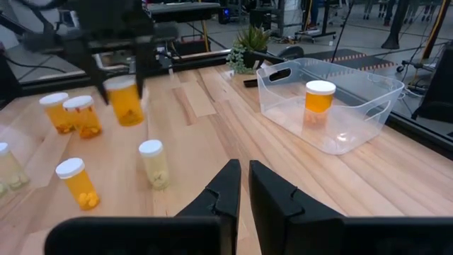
Prompt: Is the gripper's left side, from the camera's view, the side facing the small pale bottle at column 151, row 147?
Response: yes

Prompt: Turning the picture 90 degrees anticlockwise into portrait, which half would hold the white cap at column 71, row 166, the bottom or top?
Response: bottom

Prompt: To move the view from the small pale bottle at column 151, row 147 over to the white cap at column 71, row 166, should the camera pan left or right?
Response: left

